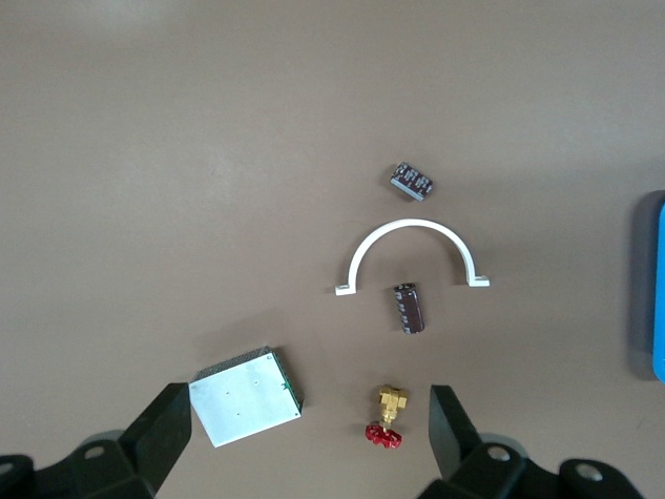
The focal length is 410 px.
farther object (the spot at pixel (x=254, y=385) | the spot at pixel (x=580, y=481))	The spot at pixel (x=254, y=385)
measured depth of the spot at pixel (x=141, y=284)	55.4 cm
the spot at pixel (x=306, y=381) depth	57.3 cm
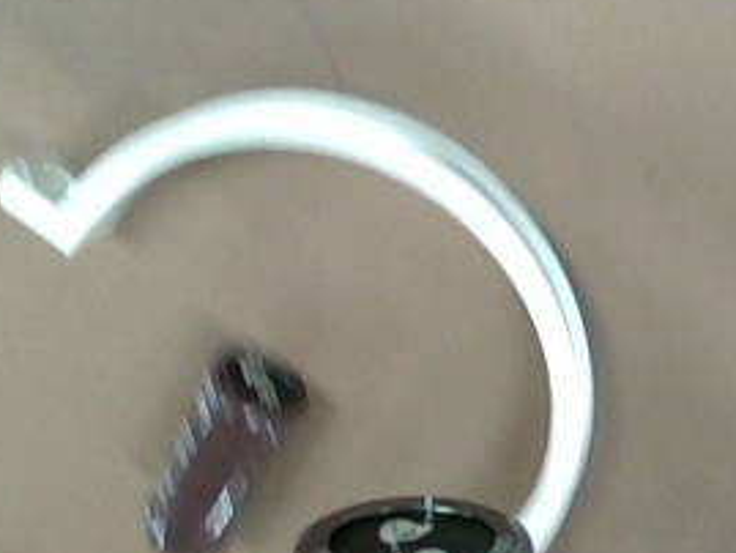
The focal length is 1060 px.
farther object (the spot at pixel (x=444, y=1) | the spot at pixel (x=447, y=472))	The spot at pixel (x=447, y=472)
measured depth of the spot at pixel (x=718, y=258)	27.4 cm
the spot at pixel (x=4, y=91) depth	32.2 cm
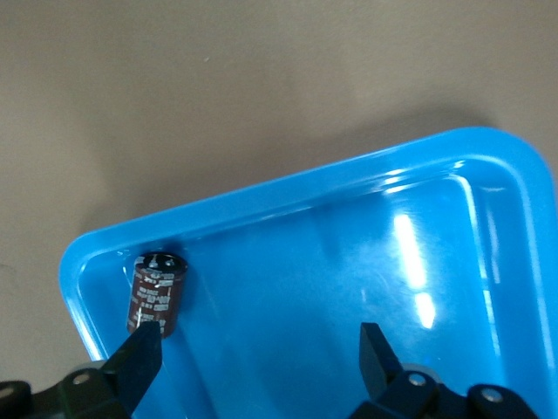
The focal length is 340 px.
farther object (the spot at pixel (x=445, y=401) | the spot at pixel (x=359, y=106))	The spot at pixel (x=359, y=106)
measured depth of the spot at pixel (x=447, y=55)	16.5 cm
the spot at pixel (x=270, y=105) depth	18.3 cm
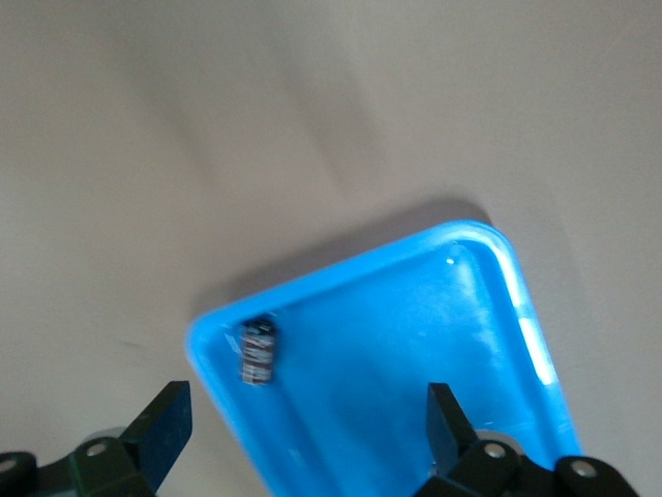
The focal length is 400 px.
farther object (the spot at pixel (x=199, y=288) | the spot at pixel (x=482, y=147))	The spot at pixel (x=199, y=288)
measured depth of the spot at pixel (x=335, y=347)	33.9 cm
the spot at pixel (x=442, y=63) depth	26.5 cm
